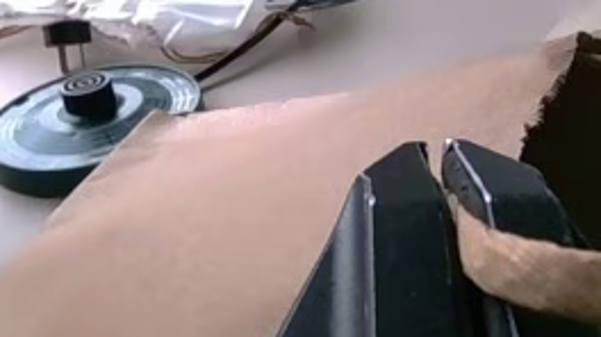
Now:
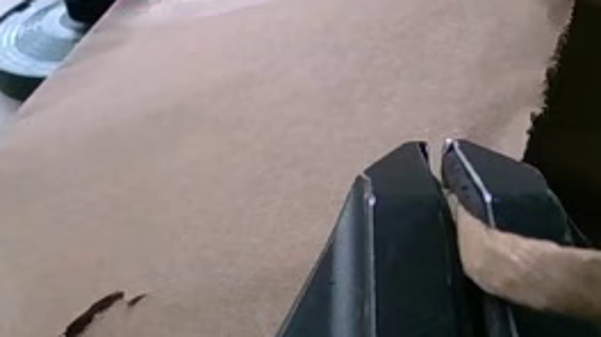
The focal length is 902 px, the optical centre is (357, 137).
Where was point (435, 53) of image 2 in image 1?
hidden
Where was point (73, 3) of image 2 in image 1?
[71, 98]
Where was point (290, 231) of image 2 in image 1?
out of view
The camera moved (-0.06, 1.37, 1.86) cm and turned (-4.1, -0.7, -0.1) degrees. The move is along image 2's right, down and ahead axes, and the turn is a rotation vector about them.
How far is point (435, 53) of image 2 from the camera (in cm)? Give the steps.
Match in image 1: hidden, so can't triangulate
Depth: about 15.6 cm
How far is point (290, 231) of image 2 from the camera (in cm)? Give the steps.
Match in image 1: out of view, so can't triangulate
Depth: about 13.1 cm
